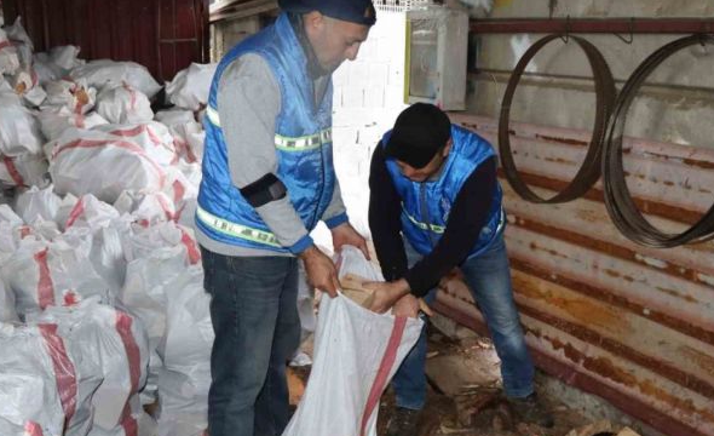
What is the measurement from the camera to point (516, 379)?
3297 millimetres

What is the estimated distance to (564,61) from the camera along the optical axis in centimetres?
324

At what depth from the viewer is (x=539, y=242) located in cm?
354

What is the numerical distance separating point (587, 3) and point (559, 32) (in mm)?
172

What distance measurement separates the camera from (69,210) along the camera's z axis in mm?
4069

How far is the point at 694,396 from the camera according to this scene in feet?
9.31

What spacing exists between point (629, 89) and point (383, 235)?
1.12m

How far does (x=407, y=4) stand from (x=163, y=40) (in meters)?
2.75

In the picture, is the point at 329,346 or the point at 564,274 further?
the point at 564,274

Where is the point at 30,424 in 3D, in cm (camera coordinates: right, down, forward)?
(-100, 63, 222)

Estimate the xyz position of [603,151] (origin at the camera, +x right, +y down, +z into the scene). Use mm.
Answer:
(1000, -268, 2905)

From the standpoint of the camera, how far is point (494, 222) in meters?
3.02

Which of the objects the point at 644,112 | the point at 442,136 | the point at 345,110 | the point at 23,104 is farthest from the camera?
the point at 345,110

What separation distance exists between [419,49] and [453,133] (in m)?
1.31

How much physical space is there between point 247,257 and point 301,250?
0.21 meters

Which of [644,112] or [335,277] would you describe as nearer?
[335,277]

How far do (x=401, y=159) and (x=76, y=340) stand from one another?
1432mm

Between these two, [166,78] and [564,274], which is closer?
[564,274]

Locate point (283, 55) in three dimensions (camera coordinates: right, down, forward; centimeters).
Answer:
(-22, -49, 216)

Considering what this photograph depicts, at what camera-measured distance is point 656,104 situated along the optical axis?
2.85 m

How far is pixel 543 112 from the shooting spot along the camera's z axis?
134 inches

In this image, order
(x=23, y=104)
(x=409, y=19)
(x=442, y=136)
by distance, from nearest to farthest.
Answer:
(x=442, y=136) < (x=409, y=19) < (x=23, y=104)

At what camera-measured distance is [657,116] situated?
285 centimetres
